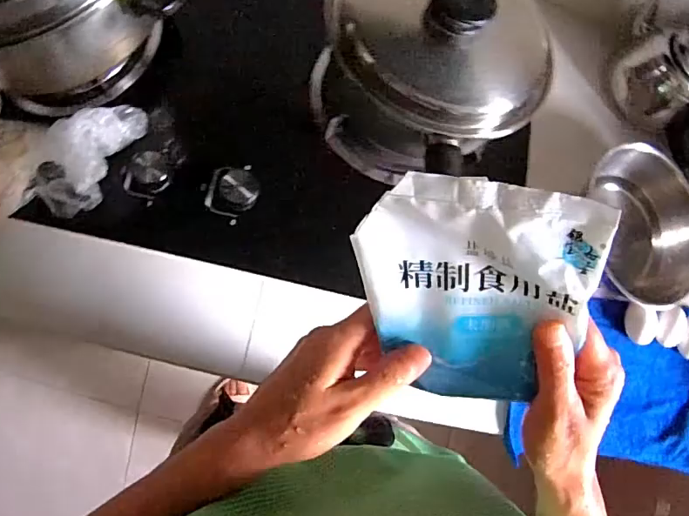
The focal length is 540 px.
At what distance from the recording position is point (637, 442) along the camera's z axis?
594 mm

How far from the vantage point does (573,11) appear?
0.635m

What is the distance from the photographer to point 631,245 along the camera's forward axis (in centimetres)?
62.6

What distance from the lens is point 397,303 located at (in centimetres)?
27.6

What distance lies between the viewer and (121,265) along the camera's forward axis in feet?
1.755

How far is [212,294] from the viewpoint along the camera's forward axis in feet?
1.761

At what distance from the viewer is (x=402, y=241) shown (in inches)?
10.02

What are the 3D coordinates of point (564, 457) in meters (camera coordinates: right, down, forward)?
(0.126, 0.108, 0.269)

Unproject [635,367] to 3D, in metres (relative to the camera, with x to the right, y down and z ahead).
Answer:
(0.374, 0.130, 0.602)

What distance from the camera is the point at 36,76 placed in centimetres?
46.8

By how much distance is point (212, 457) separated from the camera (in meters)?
0.282
